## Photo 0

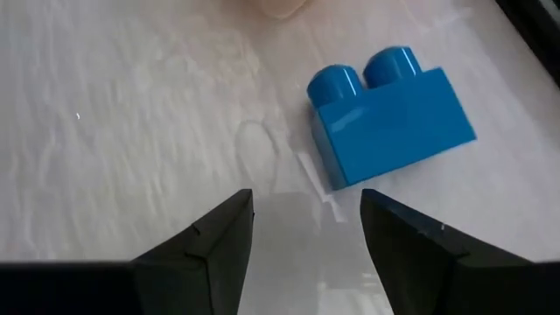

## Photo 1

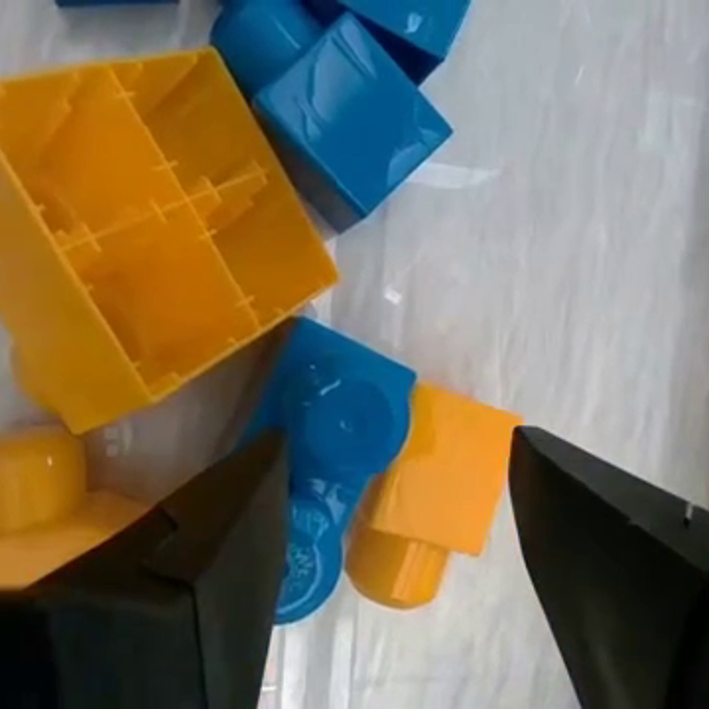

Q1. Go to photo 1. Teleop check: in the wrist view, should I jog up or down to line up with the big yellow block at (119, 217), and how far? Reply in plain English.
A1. Roughly 1.4 inches up.

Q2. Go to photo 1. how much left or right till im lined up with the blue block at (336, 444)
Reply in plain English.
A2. Should be 0.4 inches to the left.

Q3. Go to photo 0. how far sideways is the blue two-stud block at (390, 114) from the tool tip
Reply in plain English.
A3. Close to 1.6 inches to the right.

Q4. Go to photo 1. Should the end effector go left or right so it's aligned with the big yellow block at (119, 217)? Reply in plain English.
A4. Easy: left.

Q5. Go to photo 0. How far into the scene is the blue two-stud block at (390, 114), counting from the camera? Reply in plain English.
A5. Close to 5.2 inches.

